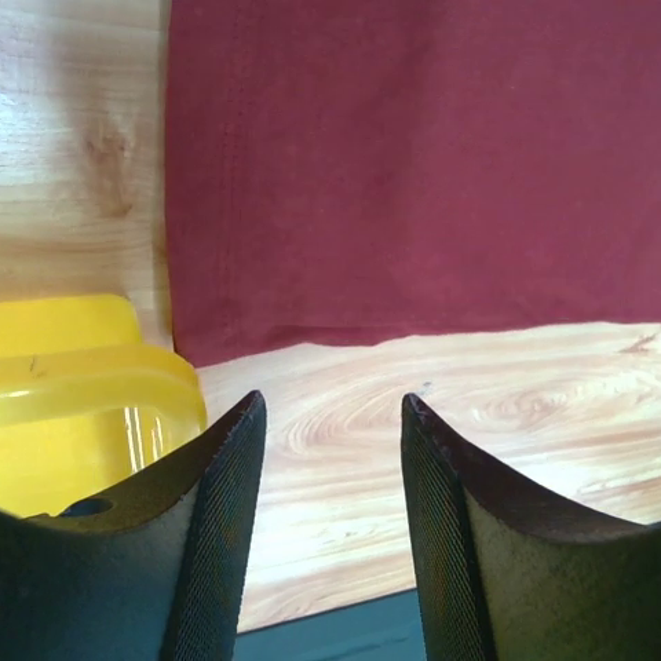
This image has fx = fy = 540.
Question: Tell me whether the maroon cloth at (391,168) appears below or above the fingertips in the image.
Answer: above

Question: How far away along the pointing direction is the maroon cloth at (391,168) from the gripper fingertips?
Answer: about 0.081 metres

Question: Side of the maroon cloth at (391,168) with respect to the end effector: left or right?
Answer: right

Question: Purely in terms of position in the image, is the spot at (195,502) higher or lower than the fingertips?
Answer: lower

